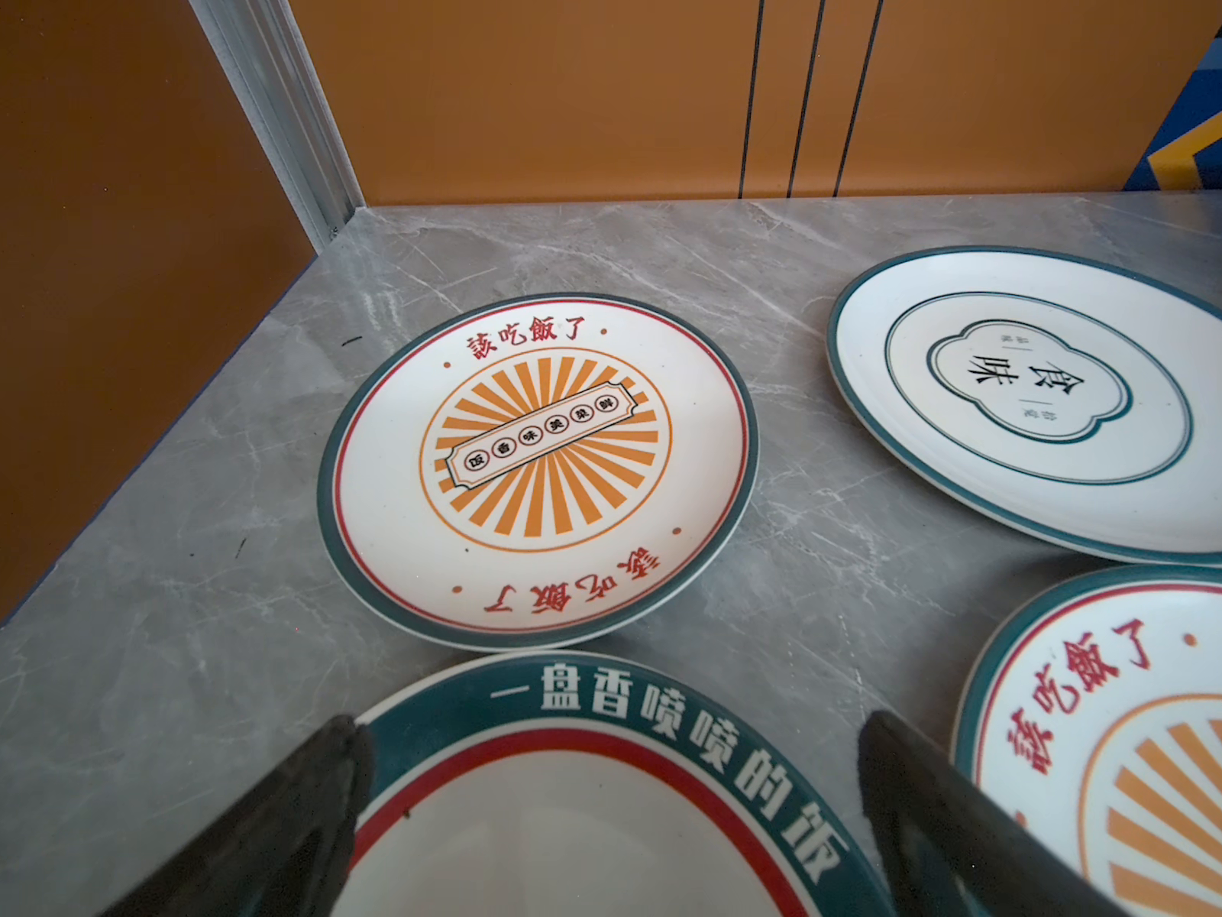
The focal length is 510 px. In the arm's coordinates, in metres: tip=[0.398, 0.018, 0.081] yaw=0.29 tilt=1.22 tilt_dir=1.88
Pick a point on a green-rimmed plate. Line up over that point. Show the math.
Green-rimmed plate: pixel (612, 834)
Spot straight below the gripper: (620, 825)
Error right in the image ≈ -0.002 m
Error up in the image ≈ -0.001 m
Image right, in the arm's axes = (cos(yaw), sin(yaw)) = (cos(0.29), sin(0.29)) = (0.958, 0.286)
Image up, in the arm's axes = (-sin(yaw), cos(yaw)) = (-0.286, 0.958)
Move = error right * image right + error up * image up = -0.002 * (0.958, 0.286) + (-0.001) * (-0.286, 0.958) = (-0.002, -0.002) m
Target = tip + move = (0.398, 0.018) + (-0.002, -0.002) = (0.396, 0.016) m
Length of the move = sqrt((-0.002)^2 + (-0.002)^2) = 0.003 m
Lined up before moving (within 0.02 m)? 0.003 < 0.02, so yes
